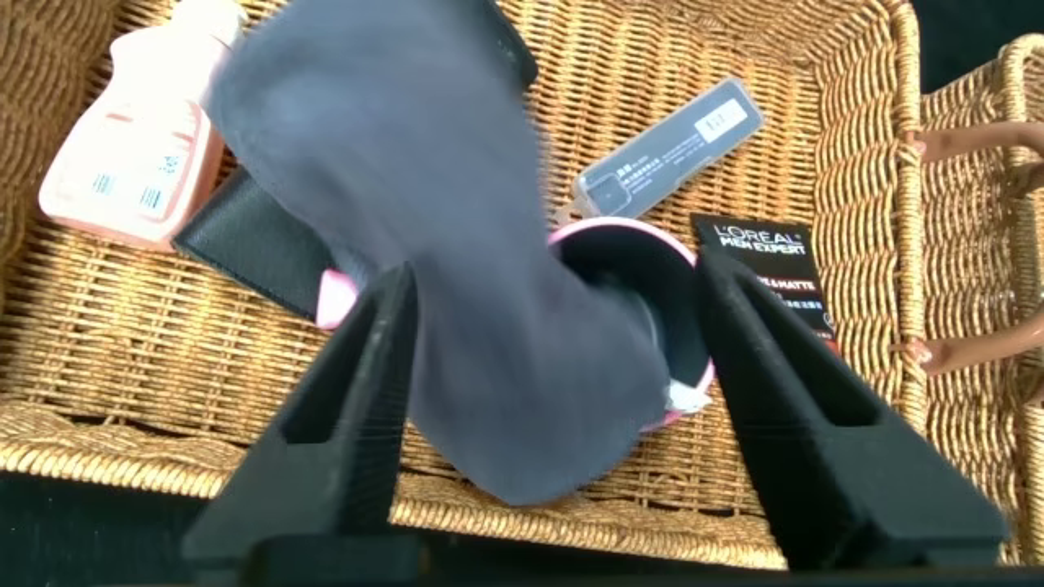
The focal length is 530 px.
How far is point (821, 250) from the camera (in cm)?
29.8
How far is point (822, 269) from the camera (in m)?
0.294
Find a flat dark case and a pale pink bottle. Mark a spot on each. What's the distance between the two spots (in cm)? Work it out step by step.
Flat dark case: pixel (245, 245), depth: about 20.5 cm
Pale pink bottle: pixel (141, 132), depth: about 21.7 cm
Gap across the image: about 6.9 cm
Depth gap = 21.7 - 20.5 = 1.2 cm
Distance = sqrt(gap across the image^2 + depth gap^2) = sqrt(6.9^2 + 1.2^2) = 7.0 cm
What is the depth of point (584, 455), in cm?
17.3
